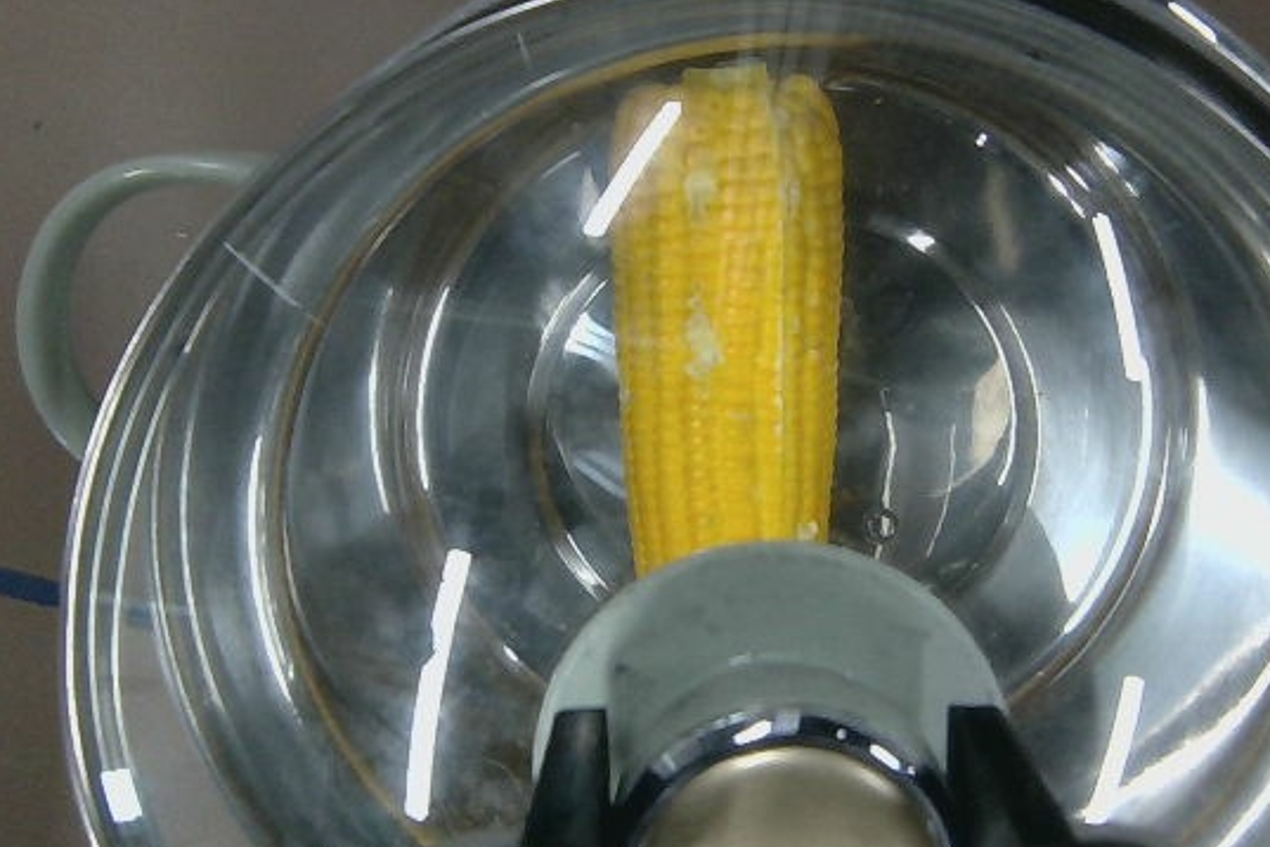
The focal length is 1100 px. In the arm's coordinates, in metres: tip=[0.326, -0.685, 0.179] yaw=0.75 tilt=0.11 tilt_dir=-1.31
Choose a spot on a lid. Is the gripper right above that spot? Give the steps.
Lid: pixel (1141, 429)
Spot straight below the gripper: (776, 767)
Error right in the image ~ 0.088 m
Error up in the image ~ 0.020 m
Image right, in the arm's axes = (cos(yaw), sin(yaw)) = (cos(0.75), sin(0.75)) = (0.732, 0.682)
Image up, in the arm's axes = (-sin(yaw), cos(yaw)) = (-0.682, 0.732)
Move = error right * image right + error up * image up = 0.088 * (0.732, 0.682) + 0.020 * (-0.682, 0.732) = (0.051, 0.075) m
Goal = tip + move = (0.326, -0.685) + (0.051, 0.075) = (0.377, -0.610) m
Distance to move = sqrt(0.051**2 + 0.075**2) = 0.091 m
Lined up (within 0.02 m)? 0.091 >= 0.02, so no
